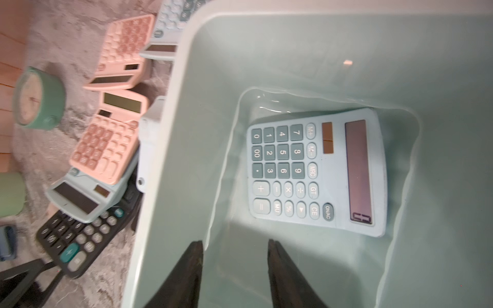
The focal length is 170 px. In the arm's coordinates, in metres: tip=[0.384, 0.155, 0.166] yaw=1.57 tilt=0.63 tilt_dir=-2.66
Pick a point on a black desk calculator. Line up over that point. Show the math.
Black desk calculator: at (74, 242)
Where the gripper would land: (270, 205)
Gap right in the image ≈ -0.295 m
Gap up in the image ≈ -0.065 m
Image right, in the arm's axes = (cos(yaw), sin(yaw)) = (cos(1.57), sin(1.57)) = (0.001, 1.000)
Image up, in the arm's axes = (-sin(yaw), cos(yaw)) = (-1.000, 0.001)
Move = gap right × image right + gap up × image up = -0.295 × (0.001, 1.000) + (-0.065) × (-1.000, 0.001) = (0.065, -0.295) m
New position = tip + move = (0.384, 0.155) + (0.065, -0.295) = (0.449, -0.140) m
Distance to move = √(0.065² + (-0.295)²) = 0.302 m
Lined up to begin with (within 0.02 m)? 0.302 ≥ 0.02, so no
